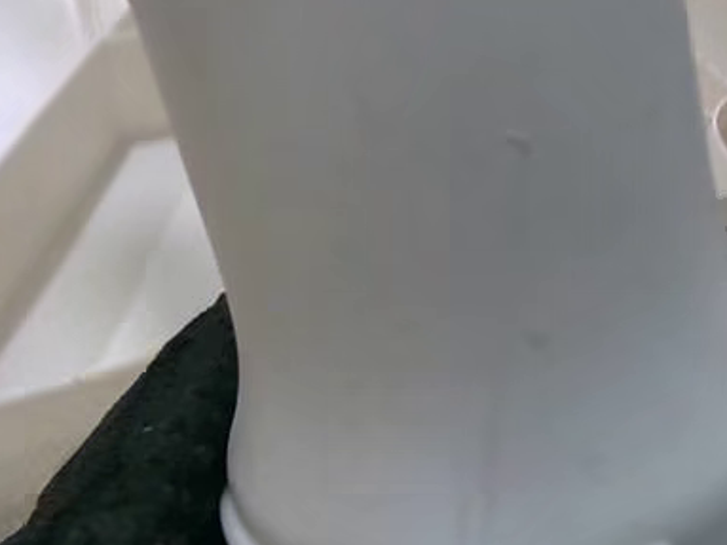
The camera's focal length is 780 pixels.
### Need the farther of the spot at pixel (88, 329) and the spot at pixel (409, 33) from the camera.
The spot at pixel (88, 329).

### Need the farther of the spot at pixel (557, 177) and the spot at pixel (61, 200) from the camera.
The spot at pixel (61, 200).

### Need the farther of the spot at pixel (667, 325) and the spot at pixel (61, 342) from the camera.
The spot at pixel (61, 342).

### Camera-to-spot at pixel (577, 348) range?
Roughly 2.1 inches.

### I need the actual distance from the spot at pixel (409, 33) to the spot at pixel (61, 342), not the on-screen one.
Roughly 5.3 inches.

